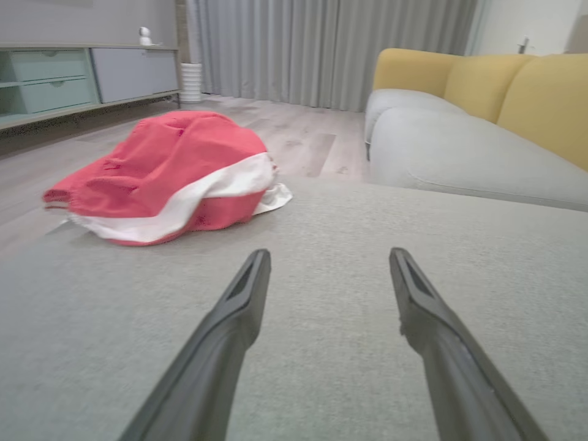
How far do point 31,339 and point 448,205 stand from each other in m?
0.441

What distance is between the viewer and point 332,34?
10.951 feet

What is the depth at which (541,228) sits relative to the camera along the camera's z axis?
0.334 metres

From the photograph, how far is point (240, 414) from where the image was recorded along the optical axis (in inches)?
6.46

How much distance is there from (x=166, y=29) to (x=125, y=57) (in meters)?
1.181

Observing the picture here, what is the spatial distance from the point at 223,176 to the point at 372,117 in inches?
66.38

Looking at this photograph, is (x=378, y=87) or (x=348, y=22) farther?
(x=348, y=22)

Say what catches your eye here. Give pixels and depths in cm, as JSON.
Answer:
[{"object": "curtains", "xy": [328, 49], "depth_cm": 341.1}]

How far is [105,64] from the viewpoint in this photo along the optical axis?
6.595 ft

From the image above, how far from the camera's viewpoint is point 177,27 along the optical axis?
307.1 centimetres

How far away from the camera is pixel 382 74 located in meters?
2.630

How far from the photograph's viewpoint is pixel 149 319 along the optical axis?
0.221 meters

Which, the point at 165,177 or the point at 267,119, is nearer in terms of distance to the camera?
the point at 165,177

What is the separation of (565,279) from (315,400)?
257 mm

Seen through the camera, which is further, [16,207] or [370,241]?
[16,207]

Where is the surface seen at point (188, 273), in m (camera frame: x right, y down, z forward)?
(-0.088, 0.045, 0.260)

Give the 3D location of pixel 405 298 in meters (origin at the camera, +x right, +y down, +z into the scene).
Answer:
(0.032, 0.022, 0.082)

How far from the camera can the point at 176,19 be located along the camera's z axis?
301.1 cm
